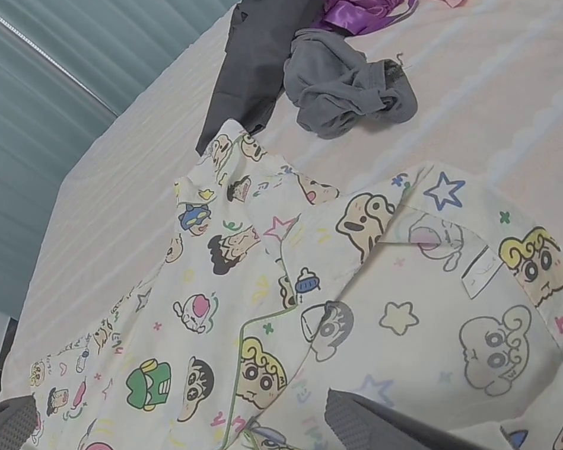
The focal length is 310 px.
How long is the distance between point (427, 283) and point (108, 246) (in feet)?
1.539

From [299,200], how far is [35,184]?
1.667 m

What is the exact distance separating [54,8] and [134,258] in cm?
133.5

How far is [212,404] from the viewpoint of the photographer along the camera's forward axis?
19.7 centimetres

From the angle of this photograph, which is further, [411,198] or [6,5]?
[6,5]

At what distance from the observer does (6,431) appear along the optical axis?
46 mm

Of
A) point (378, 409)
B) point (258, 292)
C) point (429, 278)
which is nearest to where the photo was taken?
point (378, 409)

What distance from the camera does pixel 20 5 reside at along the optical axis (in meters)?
0.829

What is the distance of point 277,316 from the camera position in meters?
0.220

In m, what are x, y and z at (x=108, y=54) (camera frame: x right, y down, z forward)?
(-0.720, -0.802, 1.137)

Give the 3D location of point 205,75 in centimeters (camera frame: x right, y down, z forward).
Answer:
(-16.5, -36.7, 69.8)

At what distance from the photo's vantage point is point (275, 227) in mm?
256

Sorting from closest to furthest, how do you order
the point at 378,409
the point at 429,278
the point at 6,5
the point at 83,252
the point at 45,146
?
the point at 378,409 → the point at 429,278 → the point at 83,252 → the point at 6,5 → the point at 45,146

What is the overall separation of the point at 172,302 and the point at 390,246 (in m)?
0.199

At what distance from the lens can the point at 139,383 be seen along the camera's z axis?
0.236 m

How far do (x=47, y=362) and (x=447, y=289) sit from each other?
0.503 meters

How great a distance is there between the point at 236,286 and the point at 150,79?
54.18 inches

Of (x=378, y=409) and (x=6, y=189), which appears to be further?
(x=6, y=189)

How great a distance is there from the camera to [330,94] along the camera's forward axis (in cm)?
28.5

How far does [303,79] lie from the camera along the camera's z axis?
32.5cm

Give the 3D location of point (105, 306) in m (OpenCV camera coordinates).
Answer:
(-0.238, 0.114, 0.365)

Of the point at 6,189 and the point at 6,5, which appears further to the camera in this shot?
the point at 6,189

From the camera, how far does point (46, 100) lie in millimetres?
1102
